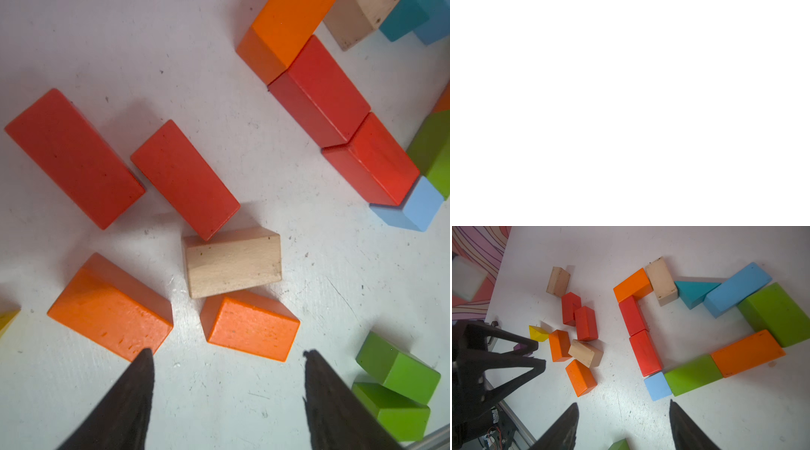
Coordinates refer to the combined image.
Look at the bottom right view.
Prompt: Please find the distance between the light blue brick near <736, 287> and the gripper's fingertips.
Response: roughly 0.183m

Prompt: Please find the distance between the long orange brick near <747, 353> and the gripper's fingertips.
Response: roughly 0.154m

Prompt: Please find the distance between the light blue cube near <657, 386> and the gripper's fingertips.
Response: roughly 0.091m

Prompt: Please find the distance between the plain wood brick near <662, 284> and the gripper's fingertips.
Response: roughly 0.165m

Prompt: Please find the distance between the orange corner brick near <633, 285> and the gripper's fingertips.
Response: roughly 0.174m

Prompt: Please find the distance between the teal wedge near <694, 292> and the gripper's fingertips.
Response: roughly 0.162m

